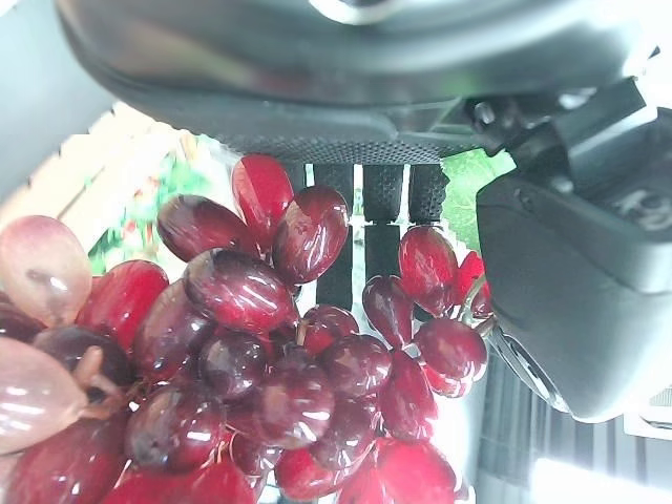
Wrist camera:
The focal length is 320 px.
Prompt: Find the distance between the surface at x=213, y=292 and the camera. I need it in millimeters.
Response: I'd say 76 millimeters.

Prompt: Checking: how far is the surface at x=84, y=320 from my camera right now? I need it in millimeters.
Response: Looks like 91 millimeters.

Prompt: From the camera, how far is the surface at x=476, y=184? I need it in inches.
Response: Roughly 3.7 inches.

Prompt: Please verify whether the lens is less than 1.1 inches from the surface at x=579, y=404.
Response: No

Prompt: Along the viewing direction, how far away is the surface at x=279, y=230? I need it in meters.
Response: It's about 0.090 meters away.

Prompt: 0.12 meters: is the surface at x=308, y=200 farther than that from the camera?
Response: No

